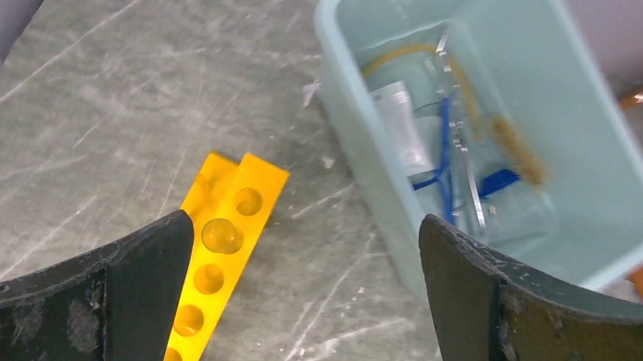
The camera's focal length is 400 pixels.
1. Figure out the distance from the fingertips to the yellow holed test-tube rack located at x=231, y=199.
0.170 metres
